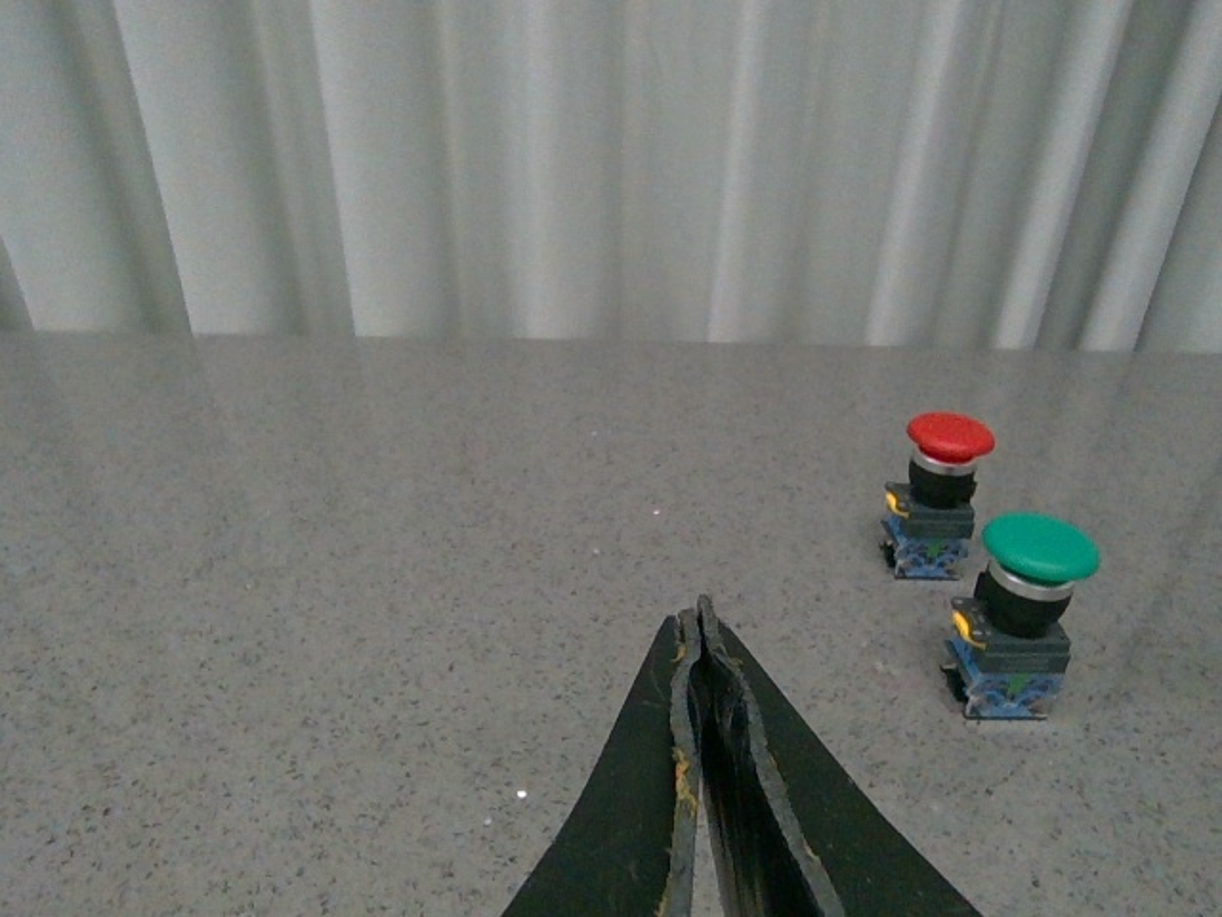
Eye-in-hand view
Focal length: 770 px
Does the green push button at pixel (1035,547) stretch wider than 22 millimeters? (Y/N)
Y
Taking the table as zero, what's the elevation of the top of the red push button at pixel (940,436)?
75 millimeters
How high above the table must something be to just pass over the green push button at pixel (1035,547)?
75 millimeters
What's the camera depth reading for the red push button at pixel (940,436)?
343 millimeters
